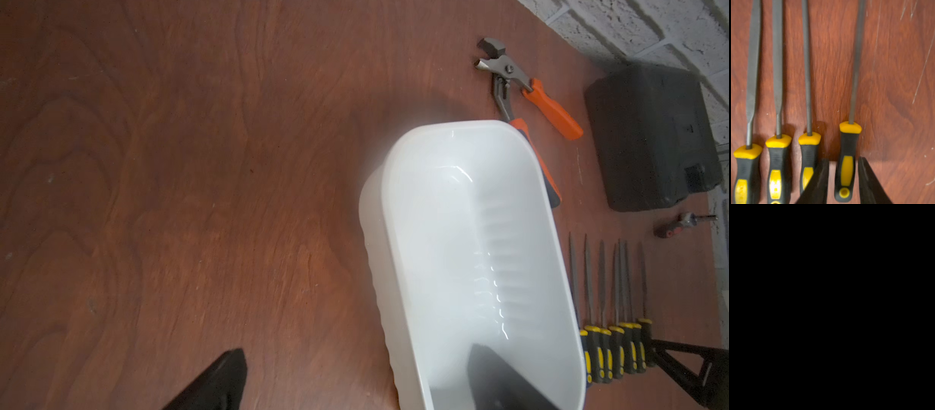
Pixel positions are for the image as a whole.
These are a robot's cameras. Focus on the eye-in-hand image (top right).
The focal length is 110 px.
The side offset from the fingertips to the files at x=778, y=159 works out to 5.3cm left.
